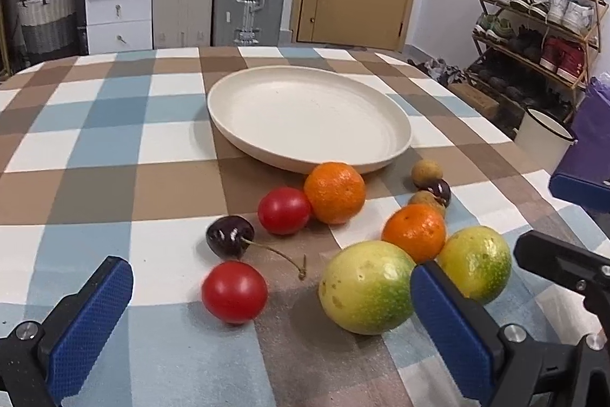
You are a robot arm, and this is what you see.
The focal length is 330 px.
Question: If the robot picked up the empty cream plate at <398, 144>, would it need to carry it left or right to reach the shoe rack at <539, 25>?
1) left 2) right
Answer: 2

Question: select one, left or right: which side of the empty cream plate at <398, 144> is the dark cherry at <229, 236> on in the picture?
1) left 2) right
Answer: 1

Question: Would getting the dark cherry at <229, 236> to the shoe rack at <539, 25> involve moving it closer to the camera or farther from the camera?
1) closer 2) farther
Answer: 2

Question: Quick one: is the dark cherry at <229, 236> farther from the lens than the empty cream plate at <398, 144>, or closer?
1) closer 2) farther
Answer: 1

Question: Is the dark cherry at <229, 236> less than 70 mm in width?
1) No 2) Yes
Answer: 2

